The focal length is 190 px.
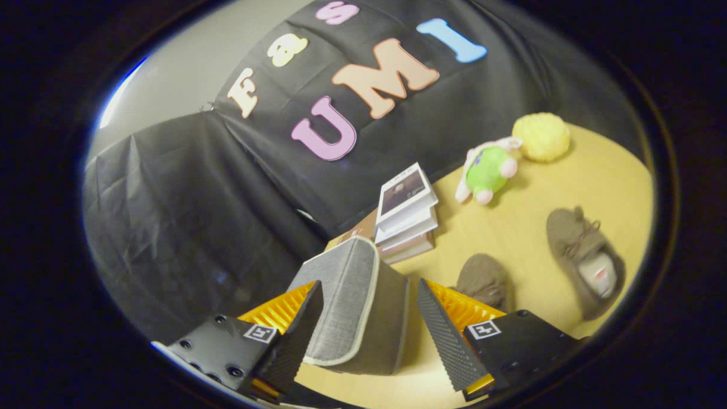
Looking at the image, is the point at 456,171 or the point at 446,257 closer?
the point at 446,257

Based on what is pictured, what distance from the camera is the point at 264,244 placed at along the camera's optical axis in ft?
2.706

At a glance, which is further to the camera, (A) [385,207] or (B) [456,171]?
(B) [456,171]

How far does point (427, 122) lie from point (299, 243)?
912 millimetres

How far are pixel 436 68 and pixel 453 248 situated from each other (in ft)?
2.559

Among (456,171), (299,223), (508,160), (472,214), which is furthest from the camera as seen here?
(299,223)

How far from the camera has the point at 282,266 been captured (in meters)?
0.825

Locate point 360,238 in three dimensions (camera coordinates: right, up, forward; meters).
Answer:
(-0.005, -0.070, 0.351)

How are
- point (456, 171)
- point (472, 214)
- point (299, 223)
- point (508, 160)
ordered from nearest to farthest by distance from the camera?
point (508, 160) < point (472, 214) < point (456, 171) < point (299, 223)

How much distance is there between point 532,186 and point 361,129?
2.394 feet

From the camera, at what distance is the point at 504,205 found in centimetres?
38.4

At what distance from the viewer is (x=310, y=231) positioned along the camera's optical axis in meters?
1.060

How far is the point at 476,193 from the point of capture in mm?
414

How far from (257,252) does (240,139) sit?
0.805 m

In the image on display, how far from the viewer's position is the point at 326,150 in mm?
937

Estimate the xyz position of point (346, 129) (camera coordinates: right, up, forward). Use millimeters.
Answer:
(-82, 402, 848)

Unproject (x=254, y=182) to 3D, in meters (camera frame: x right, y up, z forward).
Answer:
(-0.606, 0.144, 0.959)

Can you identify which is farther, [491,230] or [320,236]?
[320,236]

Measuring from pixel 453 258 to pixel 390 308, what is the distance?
0.184 metres

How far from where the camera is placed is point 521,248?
0.267m

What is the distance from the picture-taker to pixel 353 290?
0.825 ft

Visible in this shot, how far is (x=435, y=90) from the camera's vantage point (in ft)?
2.060

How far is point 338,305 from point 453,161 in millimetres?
801
